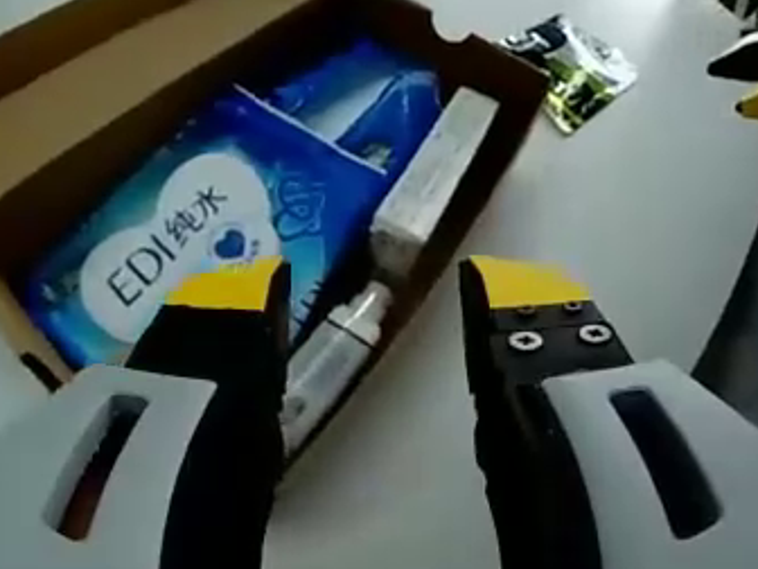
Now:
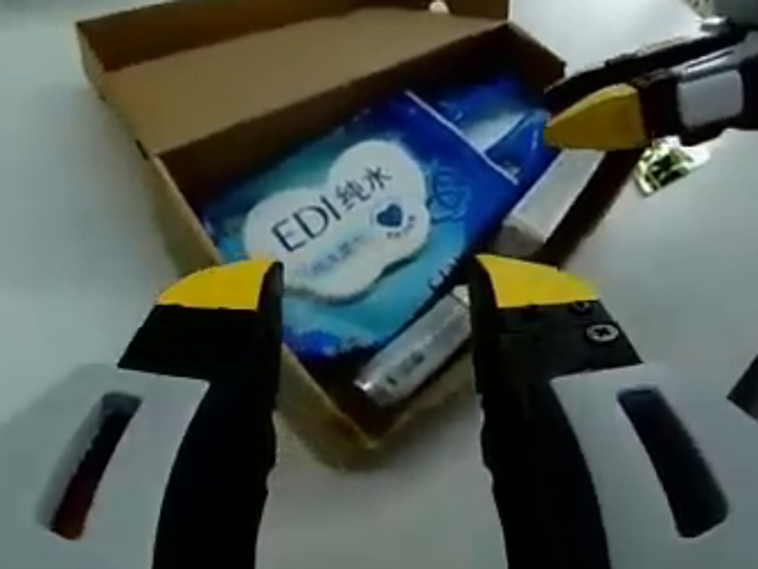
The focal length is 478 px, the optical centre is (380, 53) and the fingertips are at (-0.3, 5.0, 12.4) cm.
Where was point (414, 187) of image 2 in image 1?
[256, 204]
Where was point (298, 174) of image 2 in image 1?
[125, 214]
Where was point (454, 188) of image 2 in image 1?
[305, 195]
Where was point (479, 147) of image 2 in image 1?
[328, 137]
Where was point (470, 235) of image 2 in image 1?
[332, 250]
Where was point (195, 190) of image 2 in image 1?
[18, 255]
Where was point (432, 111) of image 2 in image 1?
[264, 105]
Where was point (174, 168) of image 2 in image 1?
out of view
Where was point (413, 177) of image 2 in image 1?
[255, 190]
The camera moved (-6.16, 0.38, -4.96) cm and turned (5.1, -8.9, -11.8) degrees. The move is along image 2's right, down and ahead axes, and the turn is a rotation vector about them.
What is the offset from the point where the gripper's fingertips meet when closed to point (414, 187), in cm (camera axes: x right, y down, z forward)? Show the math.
Match in image 1: (256, 204)
Lens distortion: too large to triangulate
Depth ≈ 26.6 cm
Right of the camera ≈ 2.0 cm
Down from the camera ≈ 7.7 cm
From the fingertips = (right, down, depth) - fingertips = (2.0, 7.7, 26.6) - (-0.3, 5.0, 12.4) = (2.3, 2.7, 14.2) cm
Between the fingers? no
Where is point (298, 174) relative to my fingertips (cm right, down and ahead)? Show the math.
Match in image 1: (125, 214)
Lens distortion: too large to triangulate
Depth ≈ 25.9 cm
Right of the camera ≈ -4.6 cm
Down from the camera ≈ 6.8 cm
From the fingertips = (right, down, depth) - fingertips = (-4.6, 6.8, 25.9) - (-0.3, 5.0, 12.4) = (-4.3, 1.8, 13.5) cm
Between the fingers? no
